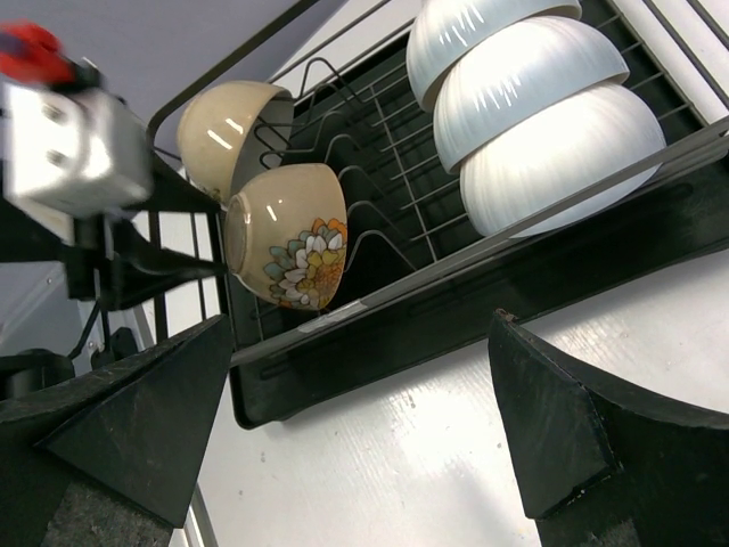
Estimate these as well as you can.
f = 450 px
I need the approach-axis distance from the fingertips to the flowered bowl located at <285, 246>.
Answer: approx. 11.8 cm
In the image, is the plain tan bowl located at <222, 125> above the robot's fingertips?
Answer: yes
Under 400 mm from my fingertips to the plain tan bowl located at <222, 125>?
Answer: yes
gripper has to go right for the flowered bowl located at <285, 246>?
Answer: no
